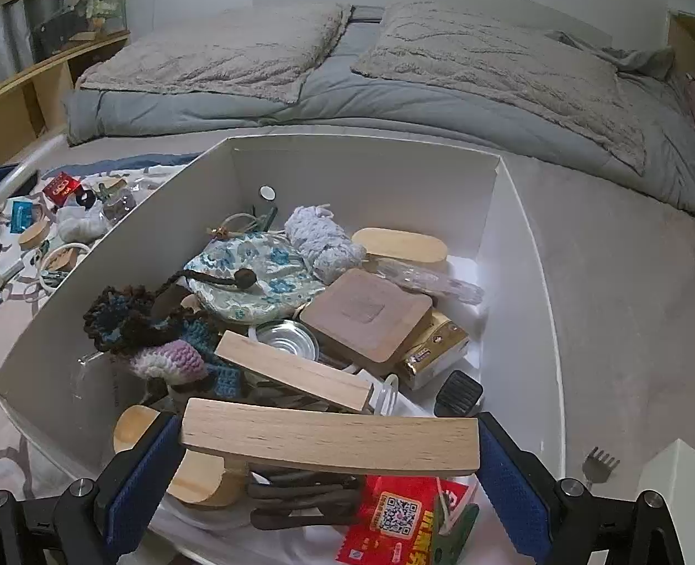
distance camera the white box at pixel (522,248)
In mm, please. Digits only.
183
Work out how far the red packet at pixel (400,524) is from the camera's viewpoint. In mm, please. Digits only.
151
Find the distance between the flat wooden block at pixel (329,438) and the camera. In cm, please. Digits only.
9.3
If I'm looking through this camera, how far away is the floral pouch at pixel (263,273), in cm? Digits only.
26.6
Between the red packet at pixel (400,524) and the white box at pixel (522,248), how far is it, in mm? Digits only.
173
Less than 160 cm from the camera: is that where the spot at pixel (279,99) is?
Yes
